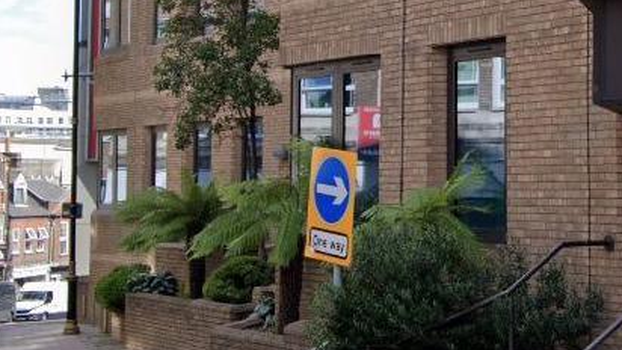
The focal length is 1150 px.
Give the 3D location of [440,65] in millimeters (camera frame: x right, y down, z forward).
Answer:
(1395, -1179, 12389)

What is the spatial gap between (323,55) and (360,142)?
45.7 inches

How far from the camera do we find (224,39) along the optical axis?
17.2 meters

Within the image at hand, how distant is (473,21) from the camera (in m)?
11.7

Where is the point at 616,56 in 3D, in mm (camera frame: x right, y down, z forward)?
(2467, -956, 9216)

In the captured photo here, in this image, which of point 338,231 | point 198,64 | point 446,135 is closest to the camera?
point 338,231

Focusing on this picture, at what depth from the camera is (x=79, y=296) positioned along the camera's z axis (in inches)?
1224

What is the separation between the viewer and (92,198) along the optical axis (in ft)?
97.8

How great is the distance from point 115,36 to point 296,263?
15626 mm

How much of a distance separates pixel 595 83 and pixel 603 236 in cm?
155

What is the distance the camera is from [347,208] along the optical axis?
9368mm

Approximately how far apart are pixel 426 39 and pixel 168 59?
621 cm

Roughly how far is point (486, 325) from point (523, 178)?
71.3 inches

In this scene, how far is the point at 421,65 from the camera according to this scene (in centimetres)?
1243

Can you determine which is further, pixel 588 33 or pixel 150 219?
pixel 150 219

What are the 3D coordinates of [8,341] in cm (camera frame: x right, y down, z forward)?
(-705, 390, 2683)

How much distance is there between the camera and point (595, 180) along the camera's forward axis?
10.2 metres

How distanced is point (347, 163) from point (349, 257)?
2.59ft

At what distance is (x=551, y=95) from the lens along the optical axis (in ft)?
35.0

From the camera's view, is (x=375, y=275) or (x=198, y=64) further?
(x=198, y=64)

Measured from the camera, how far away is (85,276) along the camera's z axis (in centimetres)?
3003

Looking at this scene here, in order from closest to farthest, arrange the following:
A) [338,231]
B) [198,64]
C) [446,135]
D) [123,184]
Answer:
[338,231] < [446,135] < [198,64] < [123,184]
